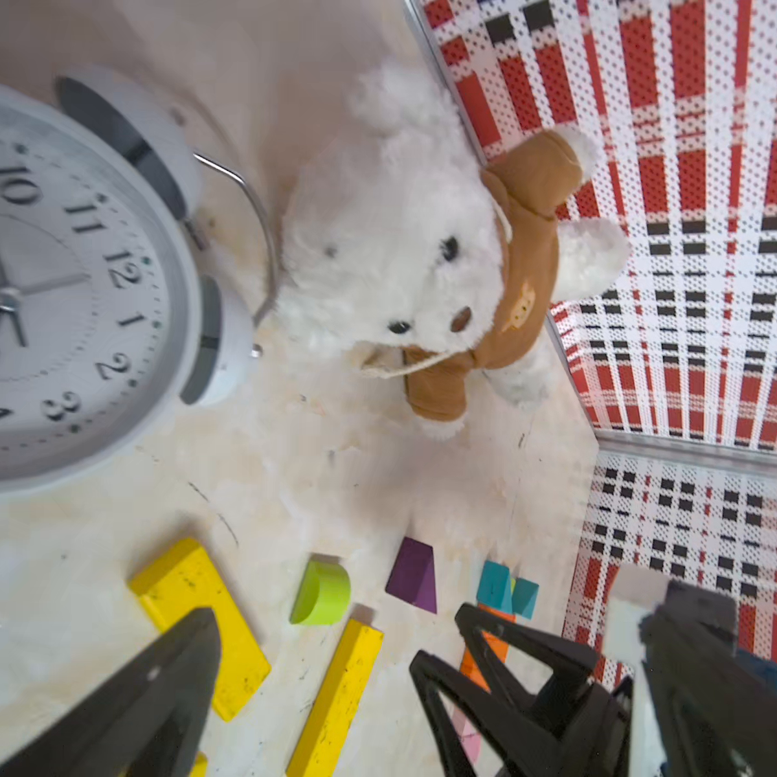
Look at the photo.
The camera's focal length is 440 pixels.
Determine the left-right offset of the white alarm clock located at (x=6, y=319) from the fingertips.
My estimate is 11.7 centimetres to the left.
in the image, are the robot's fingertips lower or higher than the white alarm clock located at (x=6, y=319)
The robot's fingertips are lower in the image.
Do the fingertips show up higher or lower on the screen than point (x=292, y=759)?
The fingertips are higher in the image.
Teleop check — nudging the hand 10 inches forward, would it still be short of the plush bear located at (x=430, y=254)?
No
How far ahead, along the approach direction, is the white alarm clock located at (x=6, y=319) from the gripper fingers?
It's 5.3 centimetres.
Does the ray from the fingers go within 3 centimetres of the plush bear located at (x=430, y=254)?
No
